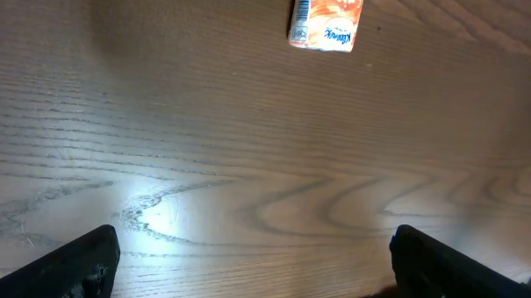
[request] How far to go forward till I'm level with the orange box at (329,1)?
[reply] Roughly 0.175 meters.
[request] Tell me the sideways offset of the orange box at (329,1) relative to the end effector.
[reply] Right by 0.061 meters.
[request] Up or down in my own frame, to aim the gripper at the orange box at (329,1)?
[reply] Up.
